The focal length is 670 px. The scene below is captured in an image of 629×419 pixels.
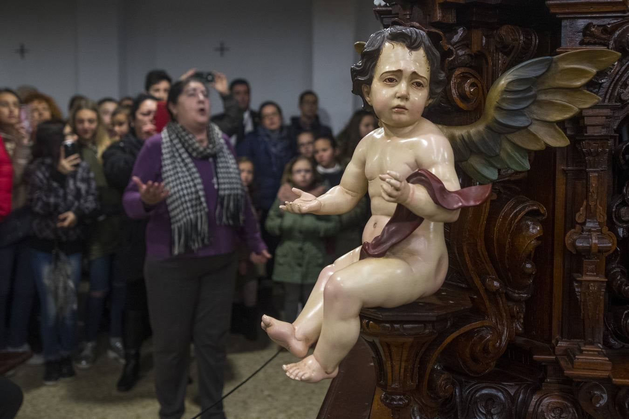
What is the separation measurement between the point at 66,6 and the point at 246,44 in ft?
6.83

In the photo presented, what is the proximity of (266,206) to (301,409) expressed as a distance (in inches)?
75.0

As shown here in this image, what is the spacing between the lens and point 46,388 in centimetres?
379

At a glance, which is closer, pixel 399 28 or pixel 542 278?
pixel 399 28

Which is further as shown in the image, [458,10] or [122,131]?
[122,131]

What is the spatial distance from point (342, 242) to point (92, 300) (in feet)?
5.17

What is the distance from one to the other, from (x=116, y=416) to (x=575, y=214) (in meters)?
2.64

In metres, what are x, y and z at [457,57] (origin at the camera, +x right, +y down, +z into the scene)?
(0.34, -0.37, 1.61)

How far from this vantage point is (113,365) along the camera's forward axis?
13.6ft

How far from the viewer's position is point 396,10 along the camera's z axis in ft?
6.20

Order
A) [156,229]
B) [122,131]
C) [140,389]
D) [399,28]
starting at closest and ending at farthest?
[399,28]
[156,229]
[140,389]
[122,131]

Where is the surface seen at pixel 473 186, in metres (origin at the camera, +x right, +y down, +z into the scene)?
(0.30, -0.04, 1.28)

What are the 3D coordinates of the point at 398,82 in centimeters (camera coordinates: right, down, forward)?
(17, -26, 136)

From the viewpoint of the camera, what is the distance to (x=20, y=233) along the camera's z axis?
3.77 metres

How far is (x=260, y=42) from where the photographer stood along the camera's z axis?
25.2 ft

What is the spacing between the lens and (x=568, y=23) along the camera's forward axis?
151cm

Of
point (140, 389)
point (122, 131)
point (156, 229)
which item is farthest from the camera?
point (122, 131)

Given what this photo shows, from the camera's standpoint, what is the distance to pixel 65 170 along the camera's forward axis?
3.79m

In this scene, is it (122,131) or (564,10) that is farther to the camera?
(122,131)

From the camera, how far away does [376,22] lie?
6.88m

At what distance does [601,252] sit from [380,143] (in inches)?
22.6

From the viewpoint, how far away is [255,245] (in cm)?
319

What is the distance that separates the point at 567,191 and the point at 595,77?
0.27 meters
